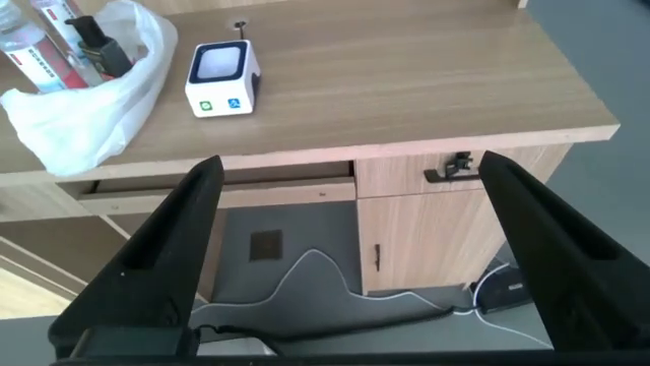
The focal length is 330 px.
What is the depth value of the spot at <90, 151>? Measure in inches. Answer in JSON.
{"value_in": 18.1}
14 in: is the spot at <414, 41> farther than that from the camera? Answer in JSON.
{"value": true}
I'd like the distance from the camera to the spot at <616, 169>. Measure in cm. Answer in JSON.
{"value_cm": 127.9}
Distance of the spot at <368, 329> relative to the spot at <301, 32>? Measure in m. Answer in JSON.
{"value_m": 0.836}
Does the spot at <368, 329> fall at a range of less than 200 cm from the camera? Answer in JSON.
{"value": true}
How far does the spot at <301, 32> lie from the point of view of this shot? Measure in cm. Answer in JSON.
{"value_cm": 62.2}
